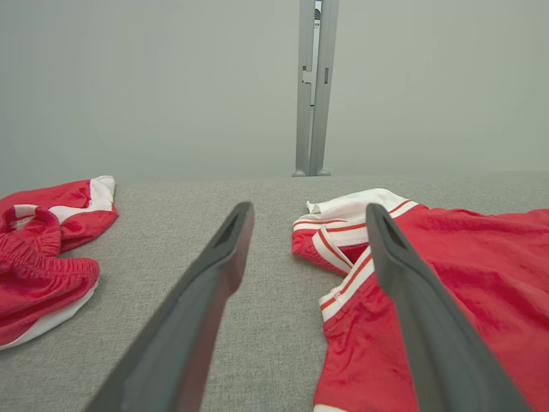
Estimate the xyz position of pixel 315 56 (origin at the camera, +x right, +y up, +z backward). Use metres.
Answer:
(0.094, 0.337, -0.612)

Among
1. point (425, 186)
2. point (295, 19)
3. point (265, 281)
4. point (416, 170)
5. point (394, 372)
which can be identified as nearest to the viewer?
point (394, 372)

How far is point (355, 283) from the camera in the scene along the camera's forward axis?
0.203m

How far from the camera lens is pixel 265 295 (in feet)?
0.772

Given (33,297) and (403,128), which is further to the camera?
(403,128)

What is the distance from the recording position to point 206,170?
0.731m

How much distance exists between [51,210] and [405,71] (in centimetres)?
71.7

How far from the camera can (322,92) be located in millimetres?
652

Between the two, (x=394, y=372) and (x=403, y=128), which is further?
(x=403, y=128)

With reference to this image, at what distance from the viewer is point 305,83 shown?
637 mm

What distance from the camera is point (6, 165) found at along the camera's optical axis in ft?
2.227

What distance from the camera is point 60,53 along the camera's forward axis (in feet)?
1.874

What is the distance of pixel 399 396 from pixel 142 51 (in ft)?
2.283

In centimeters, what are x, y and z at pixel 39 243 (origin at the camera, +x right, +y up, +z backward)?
(-18.9, -3.0, -23.7)

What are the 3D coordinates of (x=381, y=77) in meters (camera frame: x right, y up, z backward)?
(0.255, 0.309, -0.636)

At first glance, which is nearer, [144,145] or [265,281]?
[265,281]

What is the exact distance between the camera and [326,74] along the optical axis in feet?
2.065

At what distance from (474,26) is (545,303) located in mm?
687

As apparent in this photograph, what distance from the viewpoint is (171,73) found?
607 mm

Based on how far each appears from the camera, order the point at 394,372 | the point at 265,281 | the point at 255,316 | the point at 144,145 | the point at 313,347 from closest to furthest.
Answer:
the point at 394,372 < the point at 313,347 < the point at 255,316 < the point at 265,281 < the point at 144,145

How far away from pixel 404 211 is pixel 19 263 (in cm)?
34.6

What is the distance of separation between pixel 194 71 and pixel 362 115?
407 mm

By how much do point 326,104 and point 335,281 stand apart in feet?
1.738
